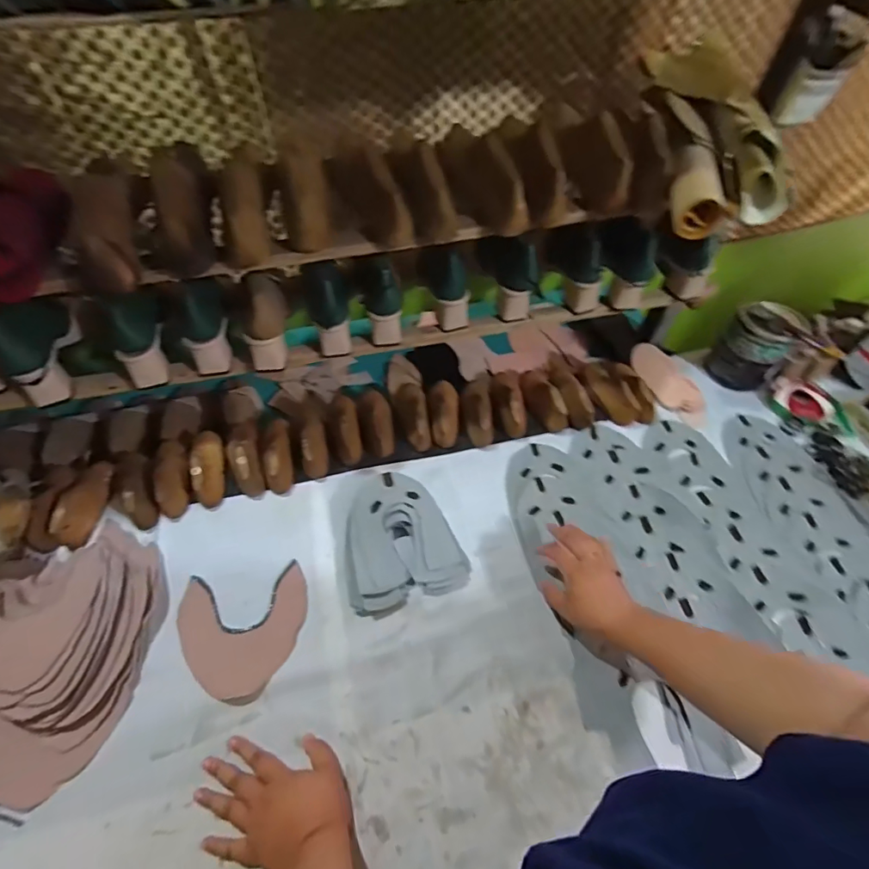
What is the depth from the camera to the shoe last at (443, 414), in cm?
82.1
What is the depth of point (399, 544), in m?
0.665
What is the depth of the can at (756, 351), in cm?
85.4
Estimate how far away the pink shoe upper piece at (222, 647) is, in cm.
63.2
